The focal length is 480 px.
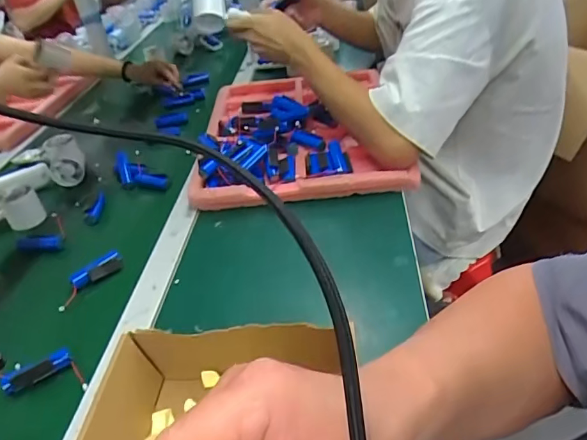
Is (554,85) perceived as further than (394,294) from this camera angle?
Yes

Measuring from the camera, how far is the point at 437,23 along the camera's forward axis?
63.2 centimetres

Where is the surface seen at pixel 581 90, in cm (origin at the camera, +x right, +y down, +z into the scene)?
(51.8, -23.3, 86.0)

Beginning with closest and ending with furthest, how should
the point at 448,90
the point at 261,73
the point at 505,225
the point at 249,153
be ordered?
the point at 448,90 → the point at 249,153 → the point at 505,225 → the point at 261,73

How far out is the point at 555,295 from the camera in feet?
1.004

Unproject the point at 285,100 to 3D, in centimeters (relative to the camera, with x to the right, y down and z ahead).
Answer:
(-1.3, -19.3, 77.5)

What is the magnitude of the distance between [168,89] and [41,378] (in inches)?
30.77

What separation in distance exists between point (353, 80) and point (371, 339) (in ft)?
1.904

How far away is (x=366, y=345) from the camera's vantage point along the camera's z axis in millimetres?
484

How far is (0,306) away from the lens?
660 millimetres

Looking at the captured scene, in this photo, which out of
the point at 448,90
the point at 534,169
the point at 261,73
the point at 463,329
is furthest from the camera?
the point at 261,73

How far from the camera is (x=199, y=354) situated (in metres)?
0.432

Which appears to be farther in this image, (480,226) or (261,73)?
(261,73)

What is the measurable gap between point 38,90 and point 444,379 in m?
1.036

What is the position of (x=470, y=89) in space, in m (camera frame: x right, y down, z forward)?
(0.250, -0.183, 0.674)

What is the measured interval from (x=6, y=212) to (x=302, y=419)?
0.691 meters

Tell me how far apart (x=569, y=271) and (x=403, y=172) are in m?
0.366

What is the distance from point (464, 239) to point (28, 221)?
2.403 ft

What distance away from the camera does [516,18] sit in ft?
2.189

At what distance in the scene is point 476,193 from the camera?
804mm

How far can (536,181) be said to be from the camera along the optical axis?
84.0 centimetres

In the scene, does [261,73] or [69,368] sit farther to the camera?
[261,73]

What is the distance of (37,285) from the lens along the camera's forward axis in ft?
2.152
